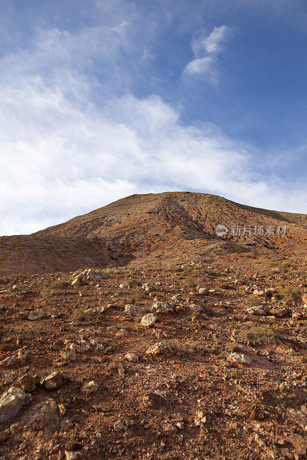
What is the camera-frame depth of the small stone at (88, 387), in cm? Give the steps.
Edge pixels: (81, 391), (97, 384)
Real size parallel to the image plane ≈ 26.6 cm
Apparent size = √((97 − 81)² + (391 − 384)²) = 17 px
Focal length ≈ 240 px
Distance = focal length × real size / apparent size = 240 × 26.6 / 17 = 375.5 cm
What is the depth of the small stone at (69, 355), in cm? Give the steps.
Edge pixels: (61, 355), (76, 355)
Real size parallel to the image plane ≈ 27.3 cm
Apparent size = 76 − 61 = 15 px
Distance = focal length × real size / apparent size = 240 × 27.3 / 15 = 436.8 cm
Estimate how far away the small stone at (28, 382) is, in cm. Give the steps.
Edge pixels: (28, 373), (28, 392)
Real size parallel to the image plane ≈ 26.5 cm
Apparent size = 392 − 373 = 19 px
Distance = focal length × real size / apparent size = 240 × 26.5 / 19 = 334.7 cm
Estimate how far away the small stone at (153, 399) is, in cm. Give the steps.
Edge pixels: (142, 398), (165, 398)
Real size parallel to the image plane ≈ 32.3 cm
Apparent size = 165 − 142 = 23 px
Distance = focal length × real size / apparent size = 240 × 32.3 / 23 = 337.0 cm
